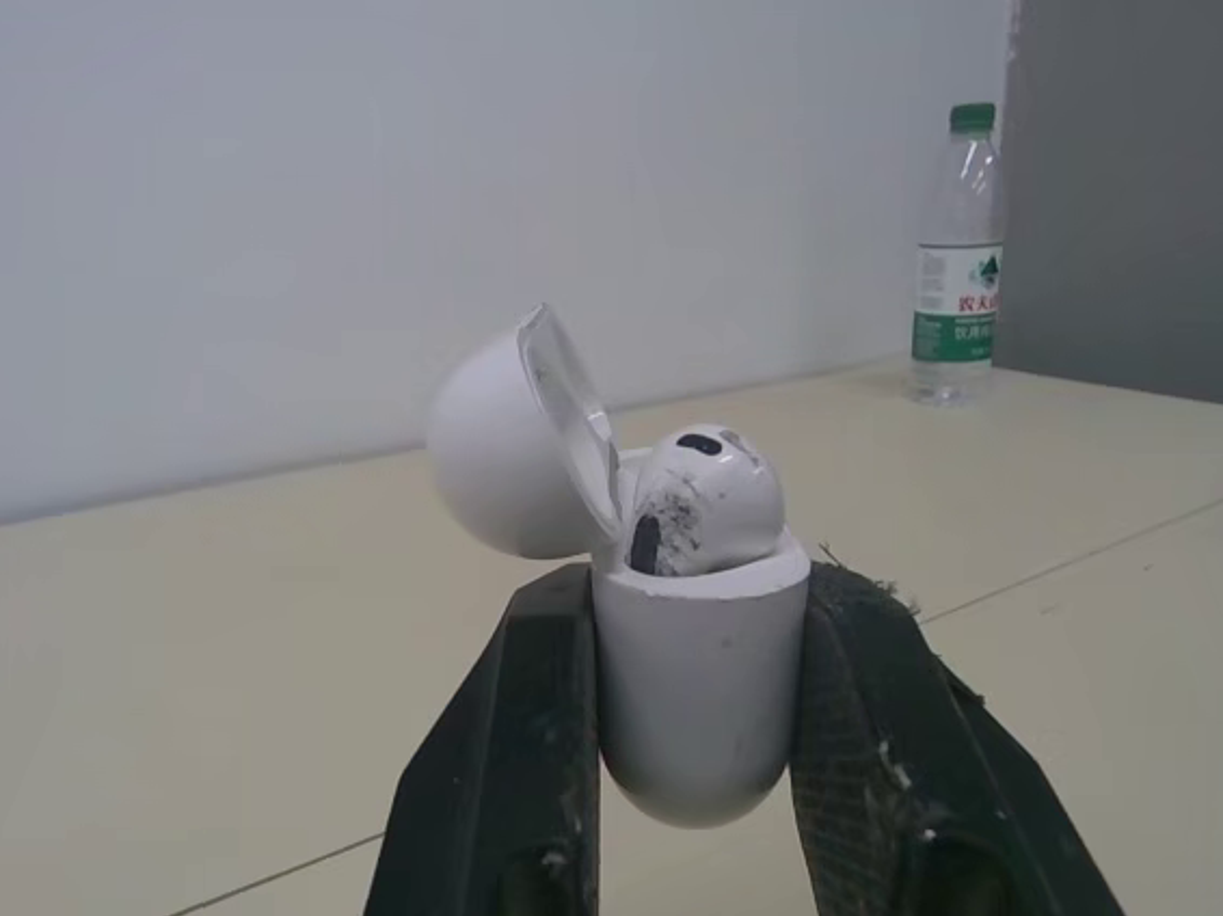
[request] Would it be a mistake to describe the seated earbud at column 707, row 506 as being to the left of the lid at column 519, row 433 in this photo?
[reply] yes
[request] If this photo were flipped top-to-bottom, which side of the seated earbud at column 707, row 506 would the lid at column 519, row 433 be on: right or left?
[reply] left
